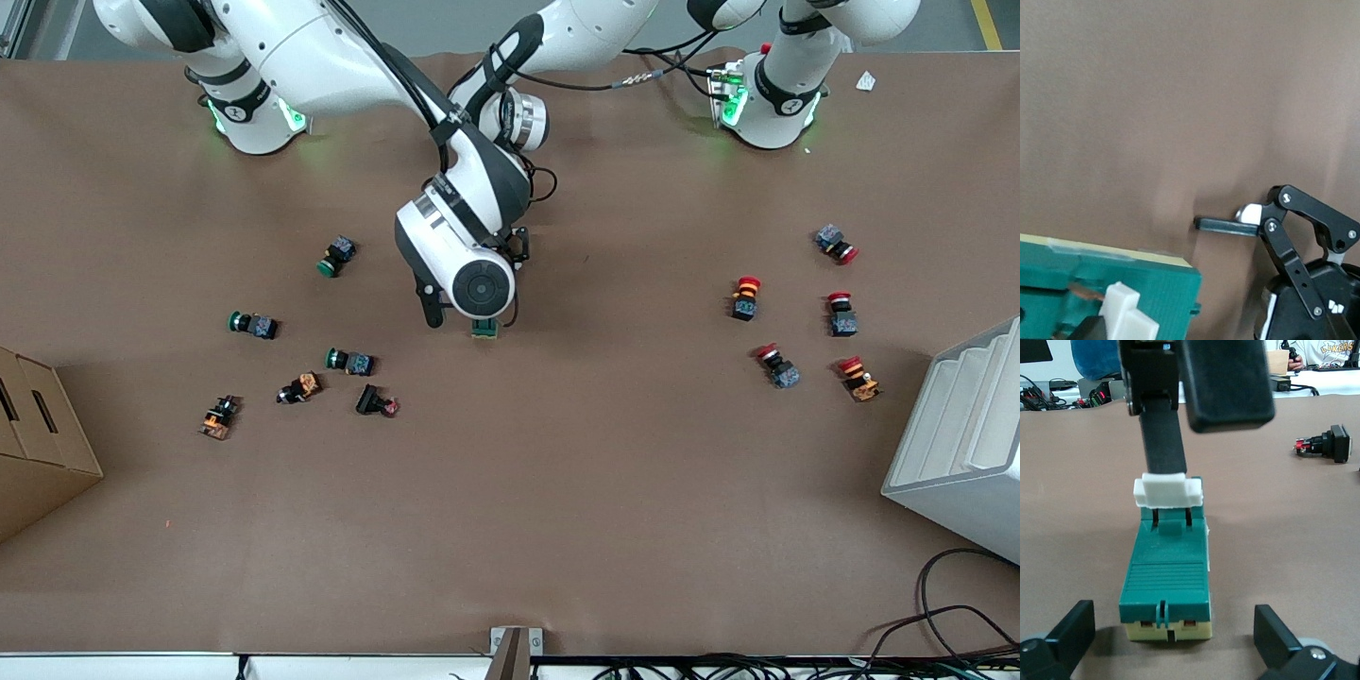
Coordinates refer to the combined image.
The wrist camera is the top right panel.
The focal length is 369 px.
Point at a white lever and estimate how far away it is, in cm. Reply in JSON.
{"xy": [1129, 332], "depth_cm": 14.8}
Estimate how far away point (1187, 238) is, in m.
0.23
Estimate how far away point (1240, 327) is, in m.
0.26
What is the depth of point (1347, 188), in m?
0.30
